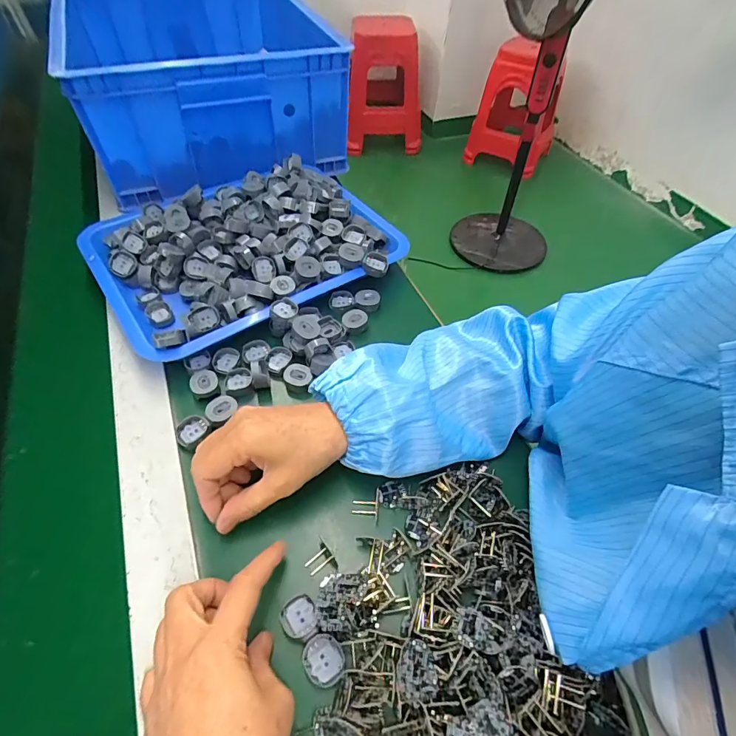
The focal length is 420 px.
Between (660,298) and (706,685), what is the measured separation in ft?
0.721

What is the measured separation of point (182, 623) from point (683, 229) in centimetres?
222.9

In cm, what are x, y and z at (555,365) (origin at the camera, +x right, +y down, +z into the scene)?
(14.2, -0.2, 32.1)

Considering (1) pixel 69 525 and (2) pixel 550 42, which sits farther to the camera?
(2) pixel 550 42

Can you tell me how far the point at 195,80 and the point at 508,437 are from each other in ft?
1.738

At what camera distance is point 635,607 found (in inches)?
7.81

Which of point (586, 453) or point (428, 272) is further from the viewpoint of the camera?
point (428, 272)

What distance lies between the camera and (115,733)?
0.942 feet

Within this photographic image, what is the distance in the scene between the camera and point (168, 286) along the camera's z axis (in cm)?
48.5

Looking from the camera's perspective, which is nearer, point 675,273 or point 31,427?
point 675,273

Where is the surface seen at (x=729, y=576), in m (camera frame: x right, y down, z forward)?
(0.156, 0.090, 0.182)

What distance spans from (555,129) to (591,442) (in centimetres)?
203.7

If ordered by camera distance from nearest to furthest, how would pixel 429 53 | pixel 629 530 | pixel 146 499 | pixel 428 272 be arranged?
pixel 629 530 < pixel 146 499 < pixel 428 272 < pixel 429 53

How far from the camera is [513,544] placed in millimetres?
318

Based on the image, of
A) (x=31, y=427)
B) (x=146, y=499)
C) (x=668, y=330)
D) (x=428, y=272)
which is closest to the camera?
(x=668, y=330)

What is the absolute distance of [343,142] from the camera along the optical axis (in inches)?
25.33

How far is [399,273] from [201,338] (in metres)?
0.241

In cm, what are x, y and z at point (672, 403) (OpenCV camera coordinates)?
(17.2, 2.0, 23.9)

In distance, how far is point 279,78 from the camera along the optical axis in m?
0.537

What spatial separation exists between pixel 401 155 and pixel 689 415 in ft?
7.467

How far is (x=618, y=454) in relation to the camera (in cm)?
27.0

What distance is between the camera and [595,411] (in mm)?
278

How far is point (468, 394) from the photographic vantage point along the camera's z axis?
363 millimetres
